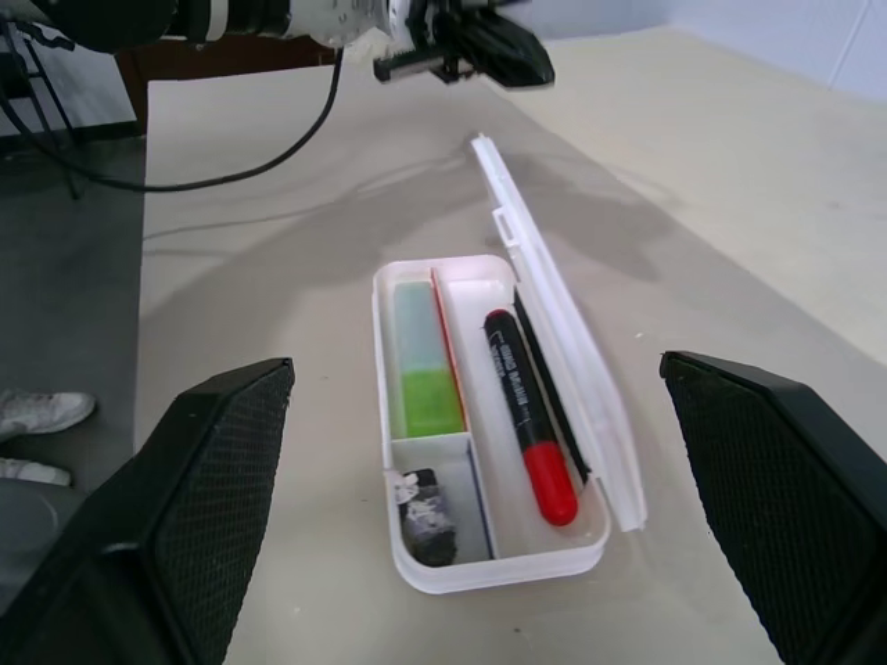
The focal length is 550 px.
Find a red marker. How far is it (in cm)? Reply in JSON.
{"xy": [543, 457], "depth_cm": 23.1}
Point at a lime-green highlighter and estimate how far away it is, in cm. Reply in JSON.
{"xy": [433, 408], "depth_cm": 26.0}
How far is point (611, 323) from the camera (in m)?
0.33
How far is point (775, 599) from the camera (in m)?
0.07
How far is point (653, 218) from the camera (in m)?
0.43
